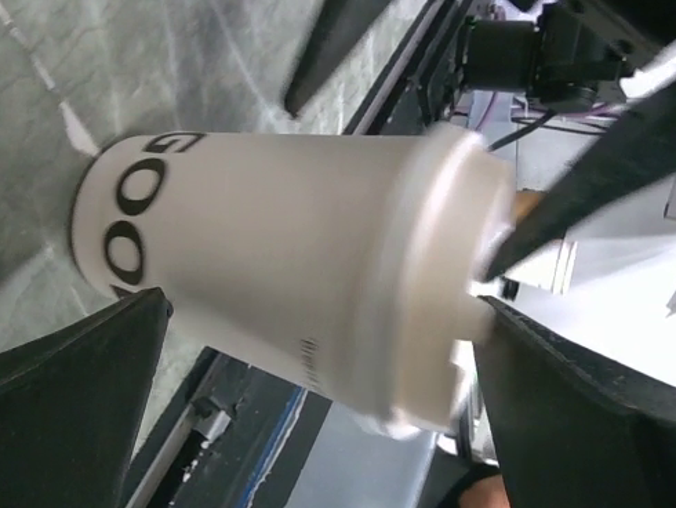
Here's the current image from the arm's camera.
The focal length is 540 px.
which farther point (598, 251) vs point (333, 467) ... Point (598, 251)
point (655, 503) distance from viewpoint ... 6 centimeters
lens-to-point (461, 20) distance ... 47 centimeters
farther target (point (582, 250), point (414, 174)) ... Point (582, 250)
point (196, 217) camera distance ... 15 centimeters
